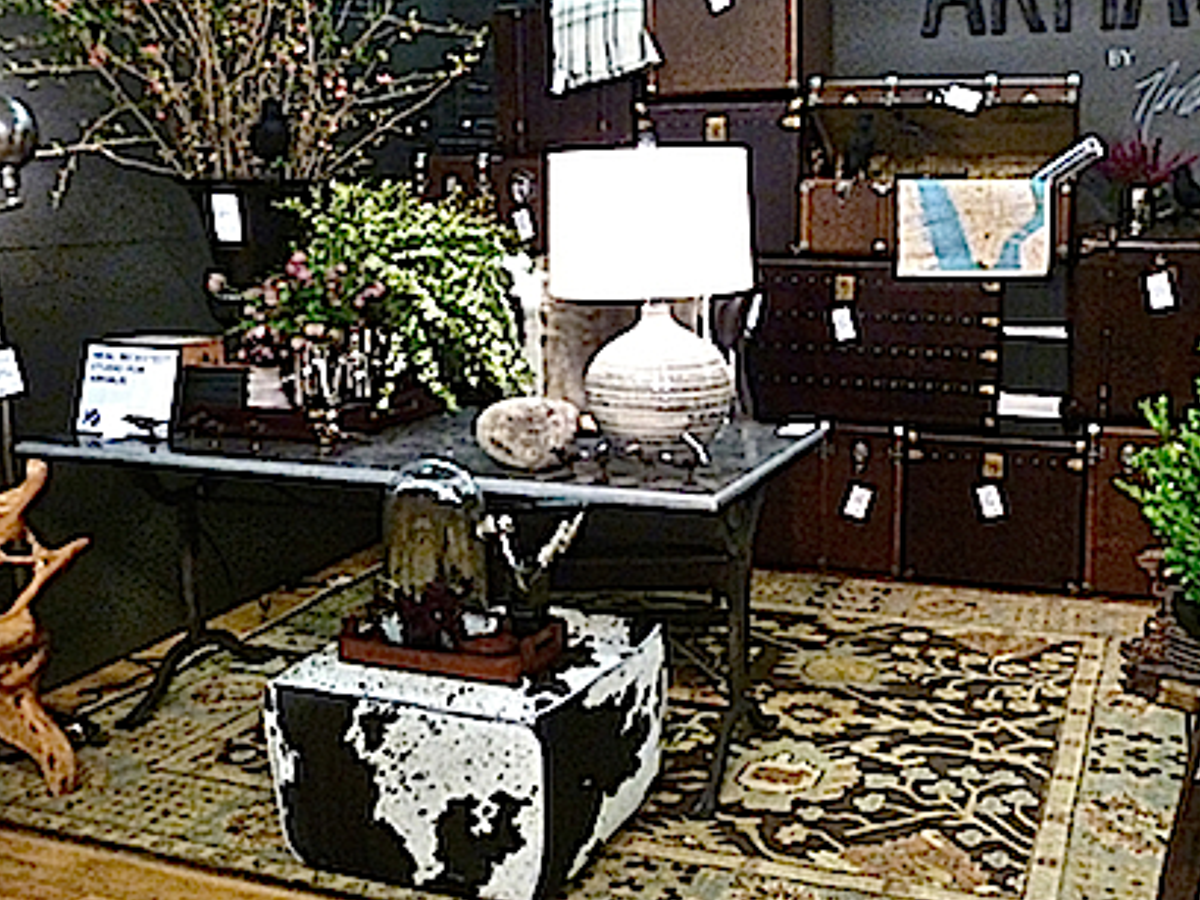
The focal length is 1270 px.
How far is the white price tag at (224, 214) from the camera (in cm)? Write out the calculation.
Endpoints: (224, 191), (229, 245)
Real size ≈ 13.7 cm
Size in pixels = sqrt((229 - 224)^2 + (245 - 191)^2) = 54 px
Distance from the camera = focal length * real size / size in pixels = 1270 * 13.7 / 54 = 322.2 cm
